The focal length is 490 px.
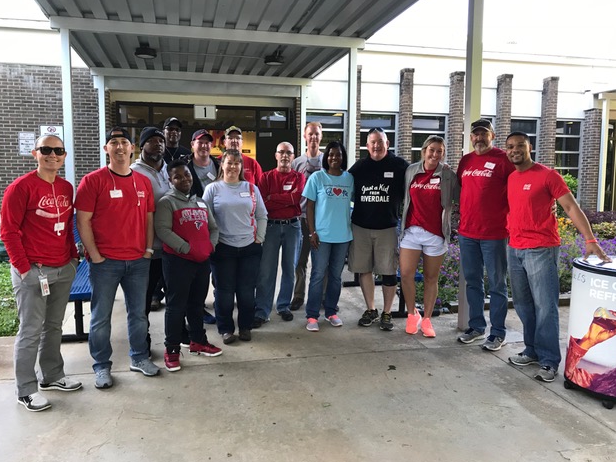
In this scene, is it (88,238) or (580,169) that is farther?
(580,169)

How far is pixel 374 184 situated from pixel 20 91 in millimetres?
10664

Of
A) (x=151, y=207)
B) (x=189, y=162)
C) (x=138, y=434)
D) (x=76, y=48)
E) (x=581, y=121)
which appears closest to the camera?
(x=138, y=434)

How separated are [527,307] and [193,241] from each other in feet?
9.17

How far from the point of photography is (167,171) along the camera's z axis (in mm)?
4192

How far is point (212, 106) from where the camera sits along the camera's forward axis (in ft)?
42.5

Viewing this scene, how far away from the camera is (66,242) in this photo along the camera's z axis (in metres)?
3.39

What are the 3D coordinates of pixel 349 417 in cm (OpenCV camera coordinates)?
(27, 123, 323)

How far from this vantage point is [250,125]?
13.4m

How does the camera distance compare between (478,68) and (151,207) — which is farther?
(478,68)

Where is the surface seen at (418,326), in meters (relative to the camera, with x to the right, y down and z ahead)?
(1.16, 1.00, 5.10)

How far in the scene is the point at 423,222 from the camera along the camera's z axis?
184 inches

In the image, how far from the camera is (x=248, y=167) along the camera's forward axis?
5133mm

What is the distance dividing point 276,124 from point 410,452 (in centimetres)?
1167

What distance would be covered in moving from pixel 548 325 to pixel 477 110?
233 centimetres

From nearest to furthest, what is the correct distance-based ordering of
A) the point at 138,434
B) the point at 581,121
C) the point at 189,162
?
the point at 138,434
the point at 189,162
the point at 581,121

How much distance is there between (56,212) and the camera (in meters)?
3.28

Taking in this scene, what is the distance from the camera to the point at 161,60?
1020cm

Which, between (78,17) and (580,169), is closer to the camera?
(78,17)

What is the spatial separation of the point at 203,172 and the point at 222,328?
1580mm

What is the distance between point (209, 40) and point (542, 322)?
706cm

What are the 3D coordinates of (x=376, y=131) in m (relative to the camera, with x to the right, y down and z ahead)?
(0.68, -0.99, 4.85)

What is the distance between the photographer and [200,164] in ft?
16.3
